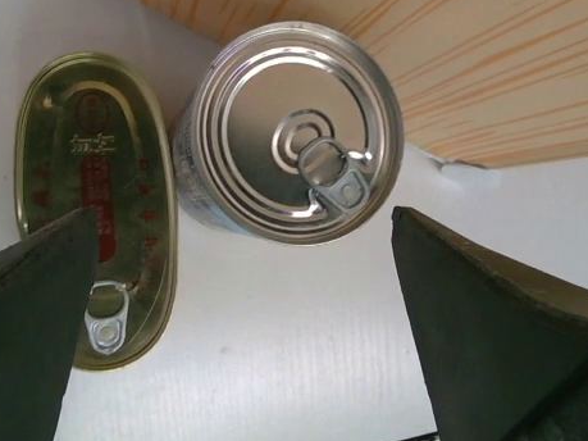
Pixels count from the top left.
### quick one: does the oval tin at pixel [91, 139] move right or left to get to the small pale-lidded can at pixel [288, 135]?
right

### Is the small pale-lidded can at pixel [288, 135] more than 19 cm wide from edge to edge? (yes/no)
no

